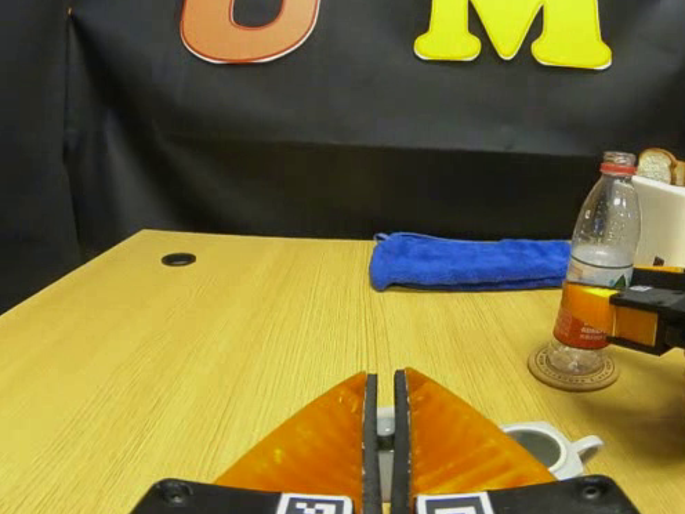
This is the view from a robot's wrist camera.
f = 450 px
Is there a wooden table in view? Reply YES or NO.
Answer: YES
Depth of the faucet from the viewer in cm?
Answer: not in view
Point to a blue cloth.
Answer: (464, 260)
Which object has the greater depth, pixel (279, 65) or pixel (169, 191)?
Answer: pixel (169, 191)
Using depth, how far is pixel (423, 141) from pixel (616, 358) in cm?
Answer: 48.0 cm
